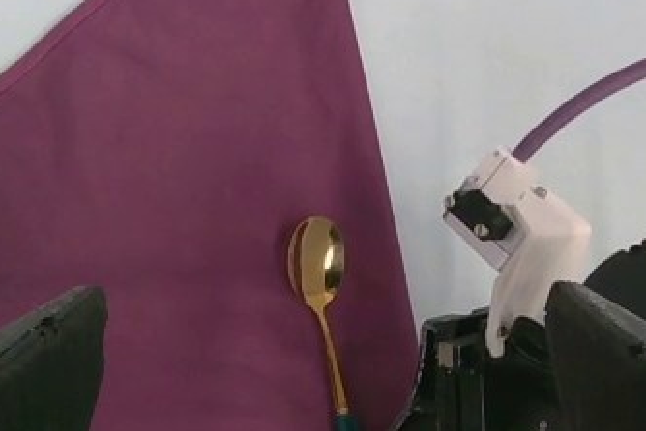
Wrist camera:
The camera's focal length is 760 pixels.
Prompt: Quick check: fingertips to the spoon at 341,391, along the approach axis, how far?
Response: 10 cm

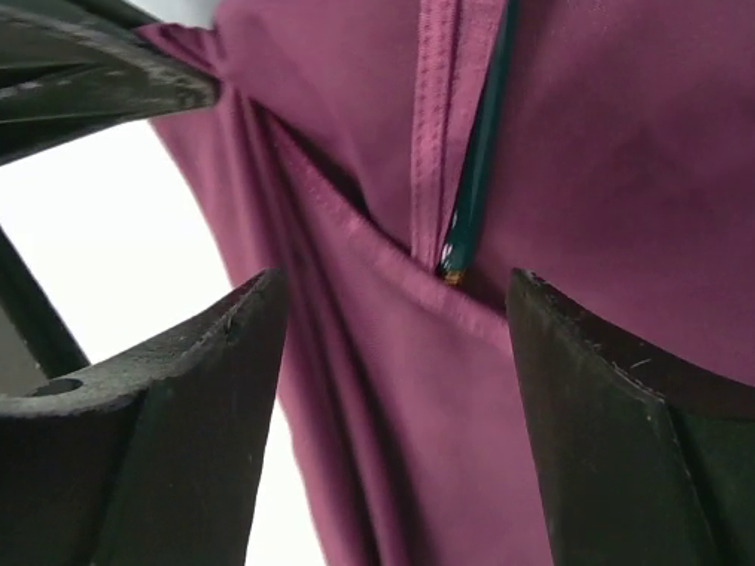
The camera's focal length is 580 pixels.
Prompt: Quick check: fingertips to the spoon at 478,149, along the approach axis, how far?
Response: 3 cm

